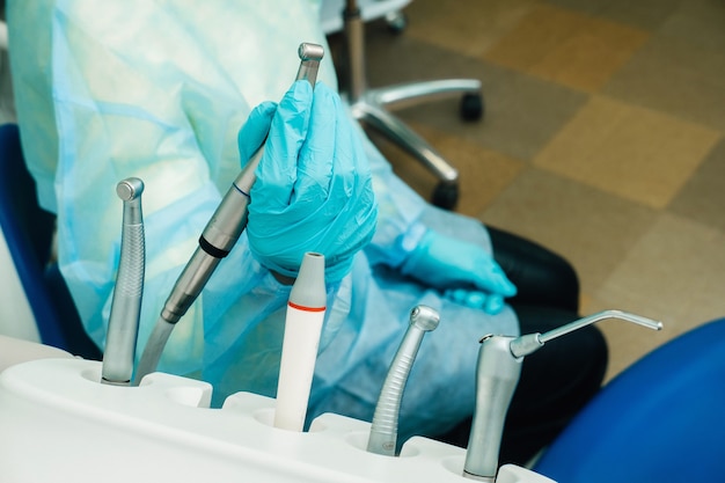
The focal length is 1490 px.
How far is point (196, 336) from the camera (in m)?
0.99
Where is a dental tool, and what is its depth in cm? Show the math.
Location: (215, 238)
Edges: (137, 383), (320, 45)
Apparent span = √((320 − 137)² + (383 − 45)²) = 384 px
Real span ≈ 20.5 cm
Depth = focal length × real span / apparent span = 1490 × 20.5 / 384 = 79.5 cm
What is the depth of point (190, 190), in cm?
102.4
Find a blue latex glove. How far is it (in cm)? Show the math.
Location: (308, 183)
Edges: (297, 81), (327, 280)
Apparent span = √((327 − 297)² + (280 − 81)²) = 201 px
Real span ≈ 11.5 cm
Depth = focal length × real span / apparent span = 1490 × 11.5 / 201 = 85.2 cm
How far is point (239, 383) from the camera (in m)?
1.02
